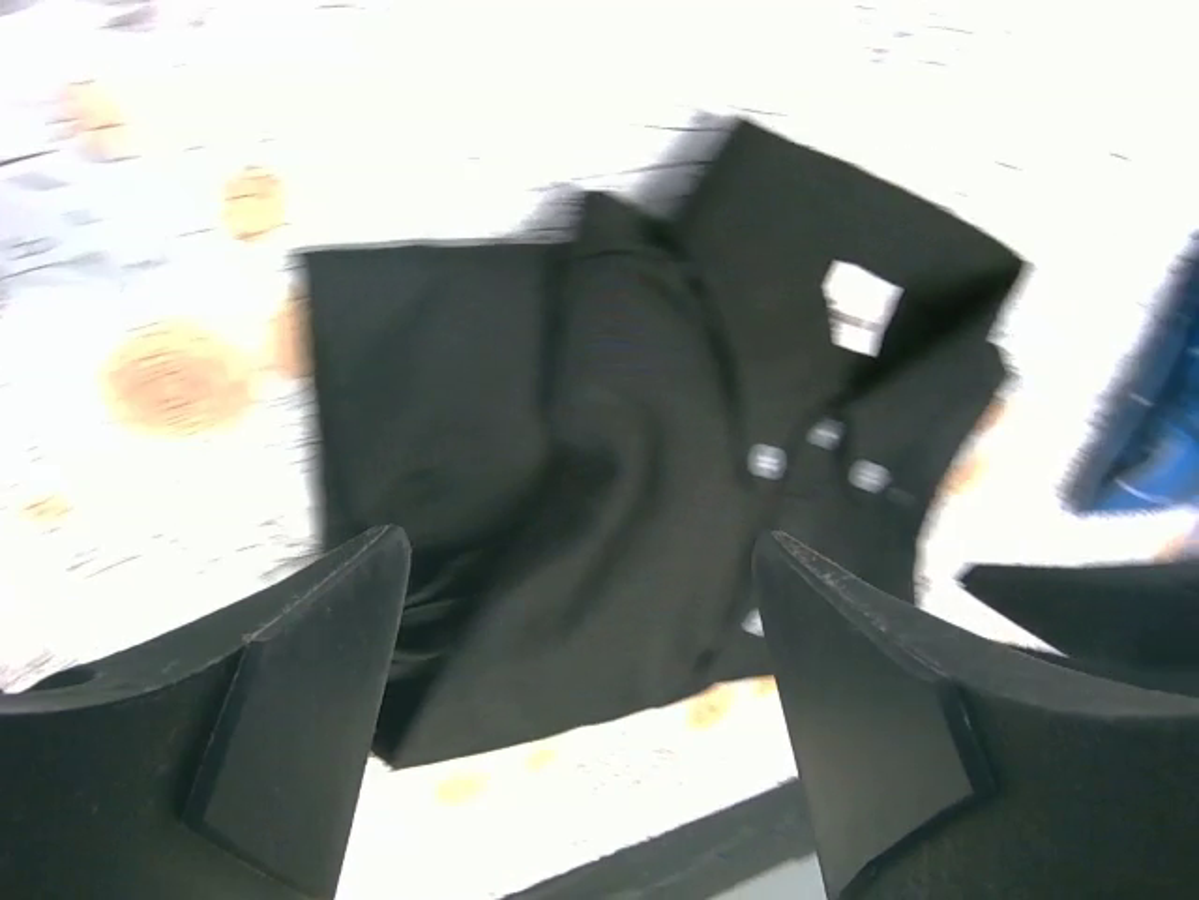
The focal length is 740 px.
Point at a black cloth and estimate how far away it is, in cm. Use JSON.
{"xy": [551, 407], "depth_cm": 22.0}
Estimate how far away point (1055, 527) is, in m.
0.500
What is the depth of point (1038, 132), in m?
0.303
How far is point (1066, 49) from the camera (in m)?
0.287
